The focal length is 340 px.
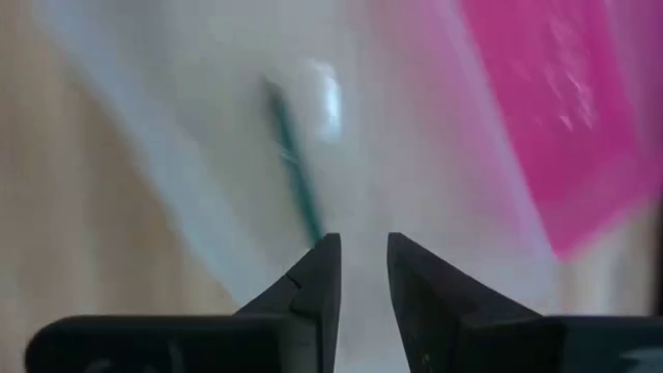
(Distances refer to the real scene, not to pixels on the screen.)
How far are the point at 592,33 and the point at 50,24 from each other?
0.274 m

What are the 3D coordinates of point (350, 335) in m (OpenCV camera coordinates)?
(0.010, 0.080, 0.185)

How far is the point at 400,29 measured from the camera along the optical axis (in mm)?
167

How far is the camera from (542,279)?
0.726 feet

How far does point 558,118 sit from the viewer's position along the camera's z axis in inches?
8.01

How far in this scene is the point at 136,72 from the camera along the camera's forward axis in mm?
139

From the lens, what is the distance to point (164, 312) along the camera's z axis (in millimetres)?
155

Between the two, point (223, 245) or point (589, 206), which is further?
point (589, 206)

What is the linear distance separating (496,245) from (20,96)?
24.6 centimetres

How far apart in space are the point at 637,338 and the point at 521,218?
0.636 feet

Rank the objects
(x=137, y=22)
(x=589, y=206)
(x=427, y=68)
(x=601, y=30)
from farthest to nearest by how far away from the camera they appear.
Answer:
(x=589, y=206), (x=601, y=30), (x=427, y=68), (x=137, y=22)

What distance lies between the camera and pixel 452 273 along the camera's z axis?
3.02 inches

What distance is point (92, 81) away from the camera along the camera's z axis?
13.6 cm

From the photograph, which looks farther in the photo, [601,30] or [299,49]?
[601,30]

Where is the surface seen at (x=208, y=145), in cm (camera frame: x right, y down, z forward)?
(-5.5, -2.0, 15.0)

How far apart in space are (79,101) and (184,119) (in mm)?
41

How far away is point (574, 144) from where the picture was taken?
0.209 meters

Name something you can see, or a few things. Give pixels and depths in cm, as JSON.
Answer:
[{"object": "green pen", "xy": [295, 180], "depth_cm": 16.3}]
